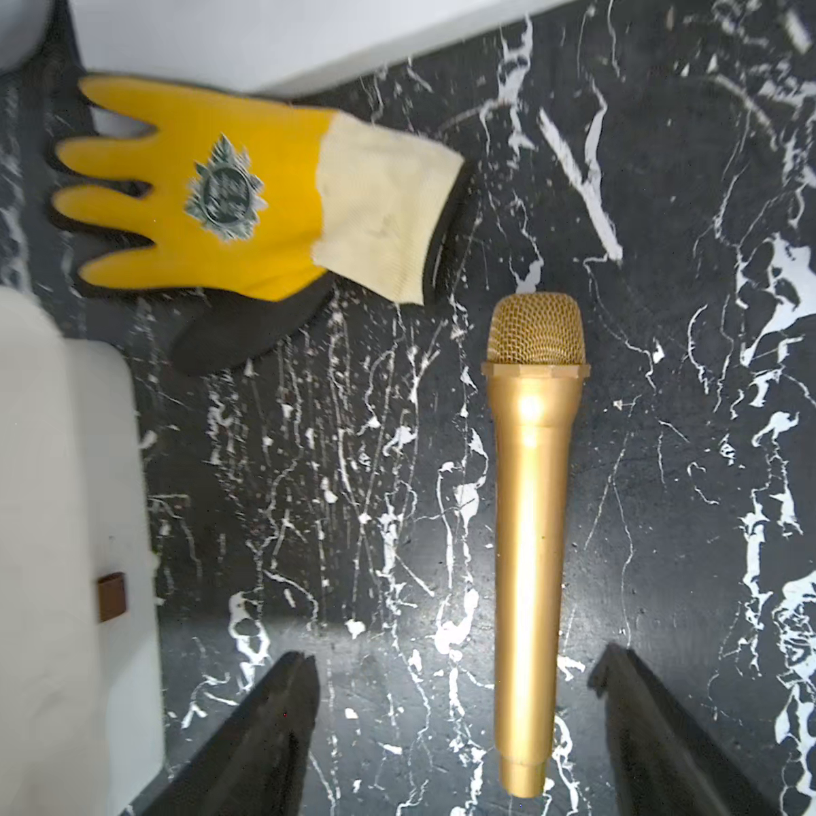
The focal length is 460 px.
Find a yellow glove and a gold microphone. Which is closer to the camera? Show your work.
Yellow glove: at (221, 205), depth ≈ 23.6 cm
Gold microphone: at (531, 528), depth ≈ 21.1 cm
Comparison: 21.1 < 23.6
Closer to the camera: gold microphone
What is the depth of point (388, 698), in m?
0.27
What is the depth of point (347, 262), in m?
0.23
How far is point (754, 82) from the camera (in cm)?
21.4
